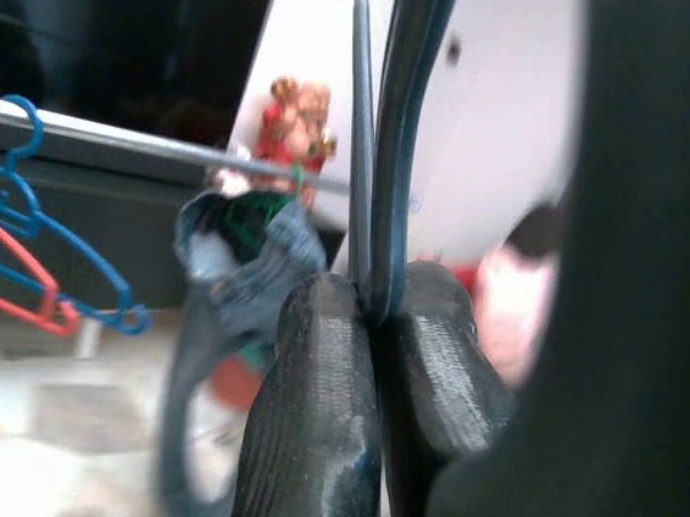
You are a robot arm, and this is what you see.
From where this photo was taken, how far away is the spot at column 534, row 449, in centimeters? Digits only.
6.3
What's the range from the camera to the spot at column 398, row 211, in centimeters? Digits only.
7.3
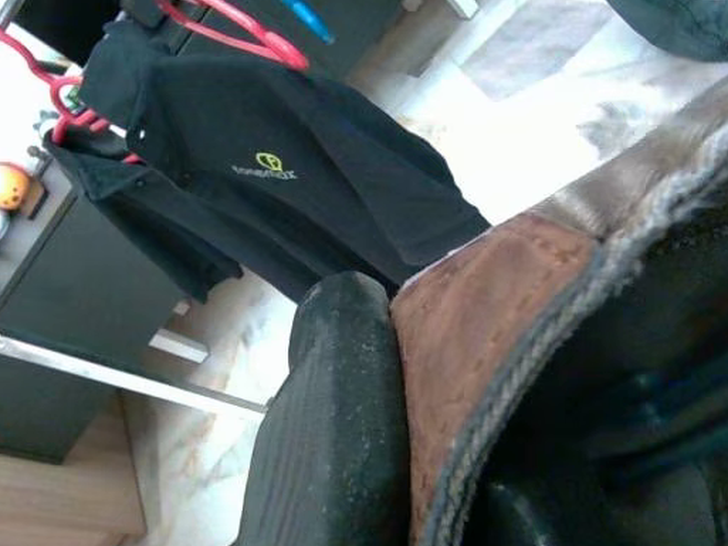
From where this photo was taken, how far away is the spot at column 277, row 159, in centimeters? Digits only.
51.8
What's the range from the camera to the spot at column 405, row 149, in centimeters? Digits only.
48.9
